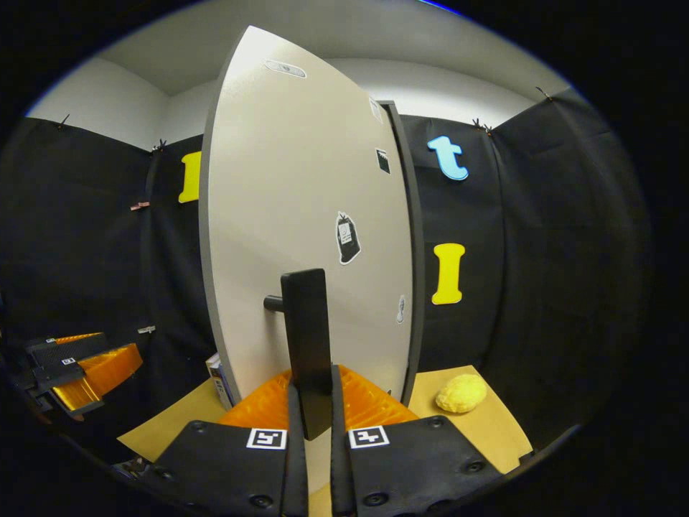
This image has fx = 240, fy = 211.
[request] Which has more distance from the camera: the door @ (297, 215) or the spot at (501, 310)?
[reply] The spot at (501, 310) is more distant.
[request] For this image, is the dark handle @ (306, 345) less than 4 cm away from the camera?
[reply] no
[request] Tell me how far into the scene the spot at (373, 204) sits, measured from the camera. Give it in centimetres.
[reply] About 25.5 cm from the camera.
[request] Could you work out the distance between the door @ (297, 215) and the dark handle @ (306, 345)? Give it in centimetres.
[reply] Roughly 9.3 cm.
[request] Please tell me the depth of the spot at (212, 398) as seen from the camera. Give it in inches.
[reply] Around 21.4 in.
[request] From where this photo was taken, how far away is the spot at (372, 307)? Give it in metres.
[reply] The spot at (372, 307) sits about 0.244 m away.
